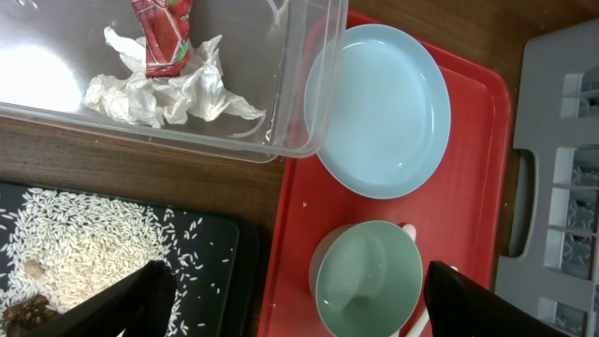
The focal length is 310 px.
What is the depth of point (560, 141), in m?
0.376
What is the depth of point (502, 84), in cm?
39.6
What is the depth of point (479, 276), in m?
0.395
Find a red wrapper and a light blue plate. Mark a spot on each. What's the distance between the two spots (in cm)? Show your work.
Red wrapper: pixel (163, 14), depth ≈ 22.7 cm
Light blue plate: pixel (381, 153), depth ≈ 34.2 cm
Difference in the image plane ≈ 21.8 cm
Depth difference = 34.2 - 22.7 = 11.5 cm
Distance = √(difference in the image plane² + depth difference²) = √(21.8² + 11.5²) = 24.6 cm
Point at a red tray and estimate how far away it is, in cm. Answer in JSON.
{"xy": [450, 209], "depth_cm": 38.3}
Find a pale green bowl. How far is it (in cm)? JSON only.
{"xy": [367, 285], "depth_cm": 33.4}
